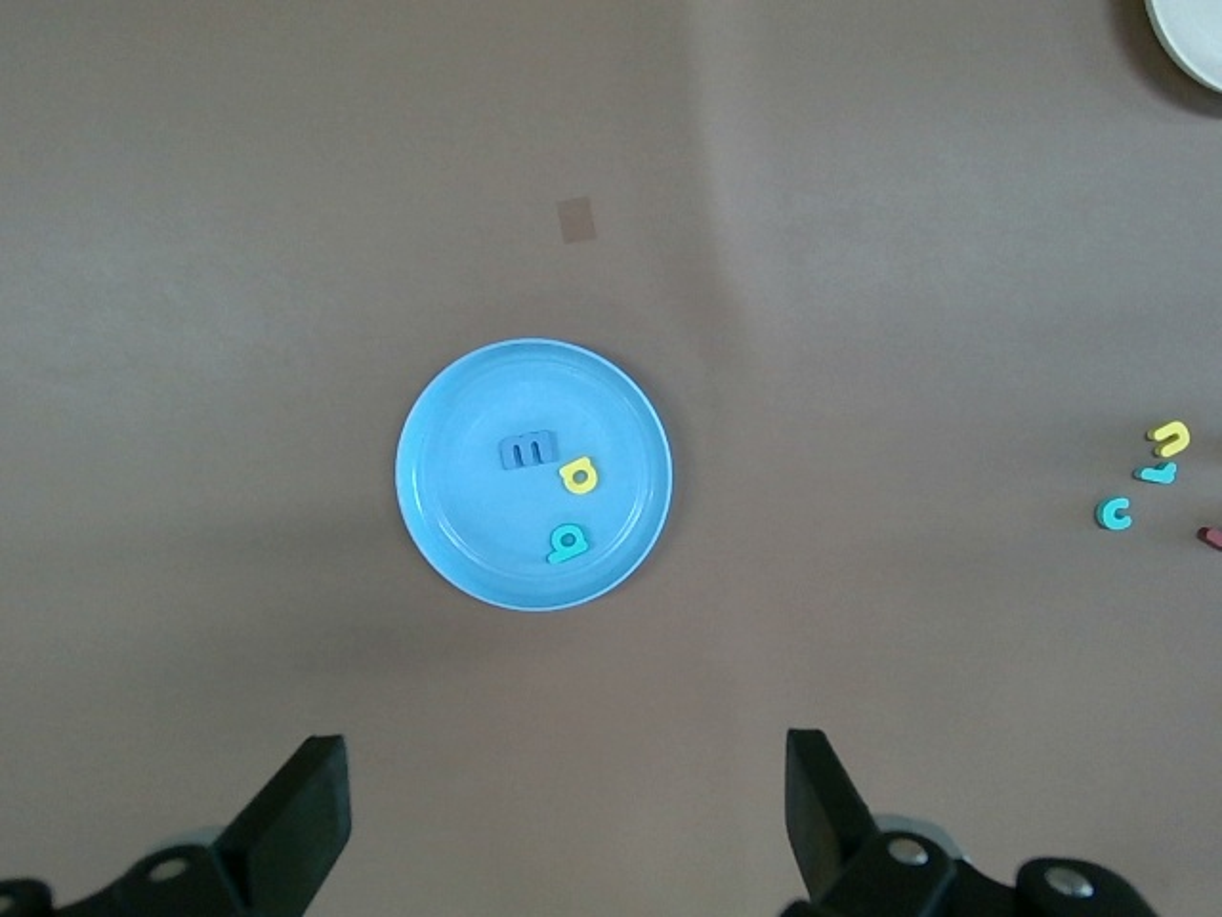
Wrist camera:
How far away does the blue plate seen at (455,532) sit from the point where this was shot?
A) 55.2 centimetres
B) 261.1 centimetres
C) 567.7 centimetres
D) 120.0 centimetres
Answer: A)
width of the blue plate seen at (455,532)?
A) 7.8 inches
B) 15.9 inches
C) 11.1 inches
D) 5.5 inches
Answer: A)
